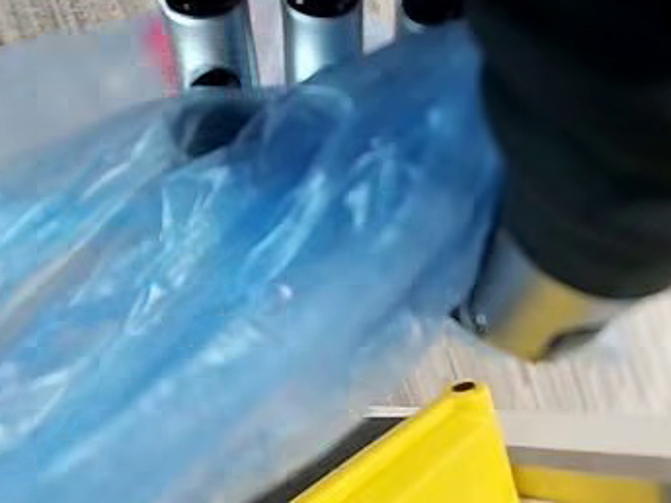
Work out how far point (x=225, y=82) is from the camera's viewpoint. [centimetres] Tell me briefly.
Along the camera's viewing axis, point (x=225, y=82) is 14.2cm out.
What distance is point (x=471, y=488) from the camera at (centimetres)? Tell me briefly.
In this image, the depth of point (x=471, y=488) is roughly 43.6cm.
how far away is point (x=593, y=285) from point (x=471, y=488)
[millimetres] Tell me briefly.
As the crow flies, point (x=471, y=488) to point (x=593, y=285) is 389mm.
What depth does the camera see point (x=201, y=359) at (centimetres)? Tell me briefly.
From the viewpoint of this photo, point (x=201, y=359) is 11.7cm away.
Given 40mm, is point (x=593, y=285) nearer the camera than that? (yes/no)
No.
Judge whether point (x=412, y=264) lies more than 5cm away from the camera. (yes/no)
Yes.
